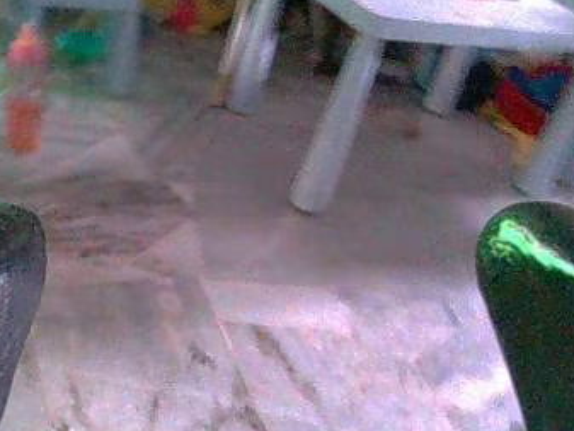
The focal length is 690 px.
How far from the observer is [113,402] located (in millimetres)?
993

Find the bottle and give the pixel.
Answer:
(22, 87)

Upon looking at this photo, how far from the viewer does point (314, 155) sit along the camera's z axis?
1.47 metres

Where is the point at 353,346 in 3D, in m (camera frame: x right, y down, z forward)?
(0.113, 0.229, 1.229)

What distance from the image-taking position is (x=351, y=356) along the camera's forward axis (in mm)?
1209

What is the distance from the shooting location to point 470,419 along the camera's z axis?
1.17 meters

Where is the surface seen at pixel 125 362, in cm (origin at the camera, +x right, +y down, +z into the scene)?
(-25.2, 22.9, 105.7)

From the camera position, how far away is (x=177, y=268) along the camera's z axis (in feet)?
4.14

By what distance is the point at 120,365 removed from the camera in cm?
104.8

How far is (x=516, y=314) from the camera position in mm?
95

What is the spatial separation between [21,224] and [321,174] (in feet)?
4.52

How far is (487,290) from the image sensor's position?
0.343 ft

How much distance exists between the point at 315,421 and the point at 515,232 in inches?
40.29
